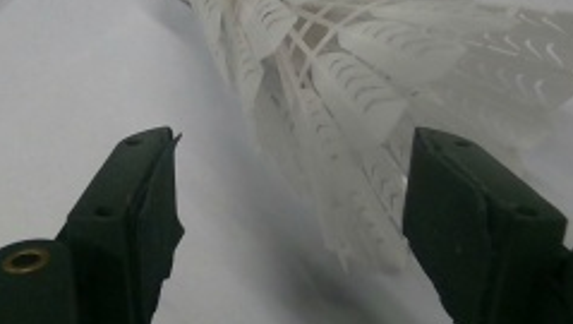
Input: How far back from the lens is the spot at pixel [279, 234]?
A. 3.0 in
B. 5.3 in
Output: B
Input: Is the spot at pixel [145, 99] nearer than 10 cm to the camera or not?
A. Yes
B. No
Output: B
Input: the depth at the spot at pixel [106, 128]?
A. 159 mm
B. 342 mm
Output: A
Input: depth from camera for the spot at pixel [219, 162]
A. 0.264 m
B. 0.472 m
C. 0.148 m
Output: C
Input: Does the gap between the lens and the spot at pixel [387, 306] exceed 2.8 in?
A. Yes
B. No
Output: A
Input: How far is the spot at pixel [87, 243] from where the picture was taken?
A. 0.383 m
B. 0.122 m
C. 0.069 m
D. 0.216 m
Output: C
